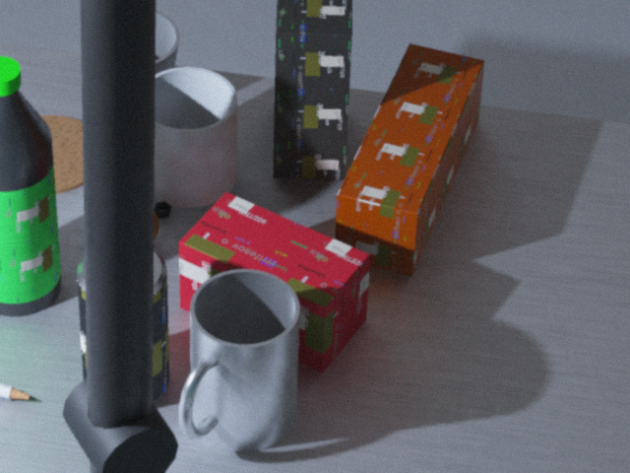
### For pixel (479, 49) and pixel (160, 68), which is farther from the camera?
Pixel (479, 49).

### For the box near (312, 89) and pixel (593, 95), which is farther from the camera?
Pixel (593, 95).

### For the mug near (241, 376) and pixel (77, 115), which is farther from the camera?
Pixel (77, 115).

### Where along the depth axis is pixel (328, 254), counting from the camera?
Around 182 cm.

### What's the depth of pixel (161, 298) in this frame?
Around 173 cm.

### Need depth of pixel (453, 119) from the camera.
Around 194 cm.

